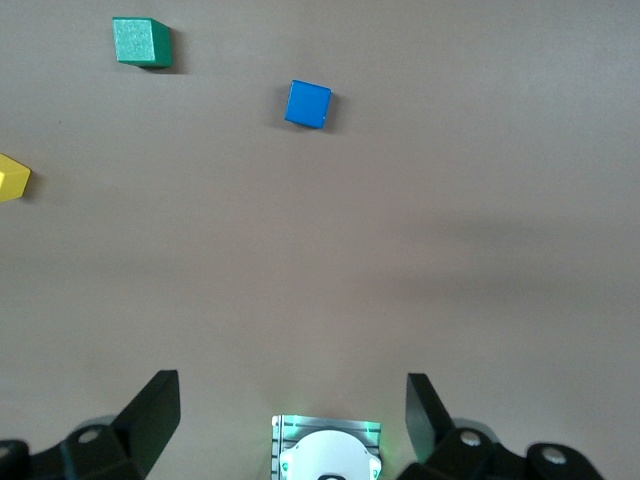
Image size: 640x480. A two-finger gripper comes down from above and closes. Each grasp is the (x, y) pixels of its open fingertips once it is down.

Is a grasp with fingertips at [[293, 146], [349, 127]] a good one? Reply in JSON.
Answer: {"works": false, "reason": "slips"}

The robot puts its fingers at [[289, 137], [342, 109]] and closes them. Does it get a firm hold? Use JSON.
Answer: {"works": false, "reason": "slips"}

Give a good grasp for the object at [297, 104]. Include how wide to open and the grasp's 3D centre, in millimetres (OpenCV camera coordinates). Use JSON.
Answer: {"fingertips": [[282, 98], [335, 112]], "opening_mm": 72, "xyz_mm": [-18, -180, 511]}

